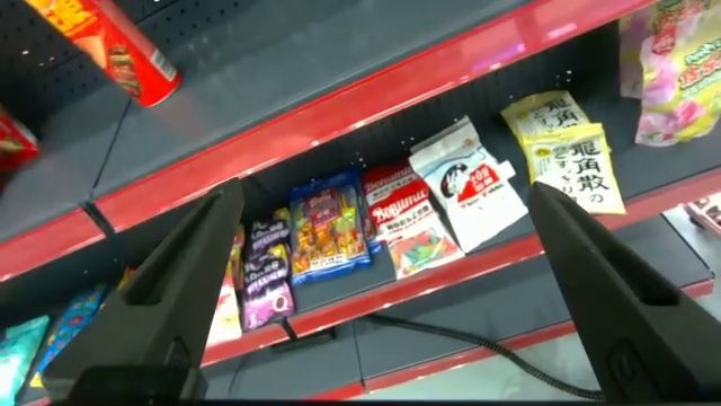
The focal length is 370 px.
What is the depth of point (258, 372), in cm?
109.1
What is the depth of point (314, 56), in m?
0.382
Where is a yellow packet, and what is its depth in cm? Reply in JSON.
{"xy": [546, 112], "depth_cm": 72.0}
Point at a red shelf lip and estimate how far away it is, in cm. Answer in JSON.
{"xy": [546, 21], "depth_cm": 31.2}
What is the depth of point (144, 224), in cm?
86.4
